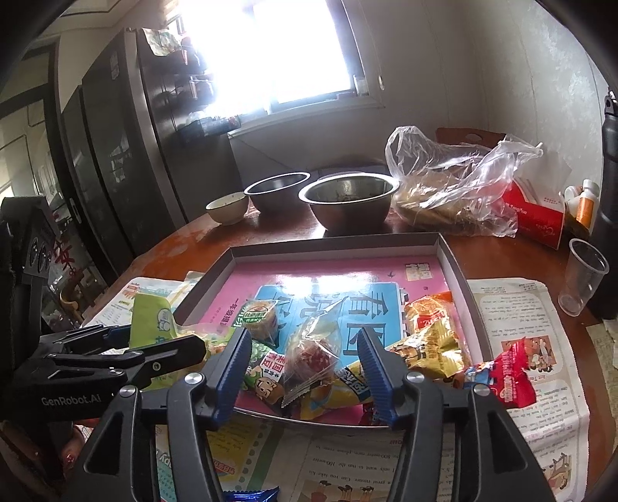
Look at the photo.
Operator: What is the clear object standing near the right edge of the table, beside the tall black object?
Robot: A clear plastic cup
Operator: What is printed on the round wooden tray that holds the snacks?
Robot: The tray holding the snacks is rectangular, not round, and it has large characters printed on a blue patch.
Operator: How far is the spot at 313,81 to the spot at 329,151 (cm)?
Robot: My estimate is 46.4 cm.
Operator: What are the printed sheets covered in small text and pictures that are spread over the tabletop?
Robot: They are sheets of newspaper.
Operator: Any idea how far the tray at 456,266 is from the spot at 292,290 (cm)?
Robot: Estimated: 18.7 cm.
Operator: What's the depth of the spot at 350,134 in this frame (cm)?
Robot: Depth: 111.8 cm.
Operator: The tray at 456,266 is how far from the camera (cm)?
Robot: 21.1 cm, roughly.
